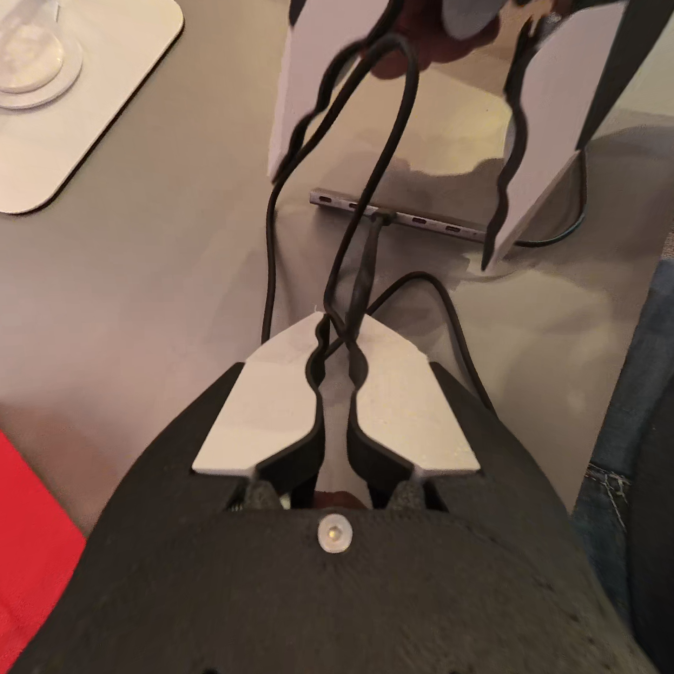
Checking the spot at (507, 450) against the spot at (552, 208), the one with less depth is the spot at (507, 450).
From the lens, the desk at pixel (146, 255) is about 199 millimeters away.
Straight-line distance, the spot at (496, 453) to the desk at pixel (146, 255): 233 millimeters.
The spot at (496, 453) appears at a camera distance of 66 millimeters.
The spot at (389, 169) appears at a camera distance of 214 millimeters.
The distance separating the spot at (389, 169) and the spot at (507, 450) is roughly 213 millimeters.
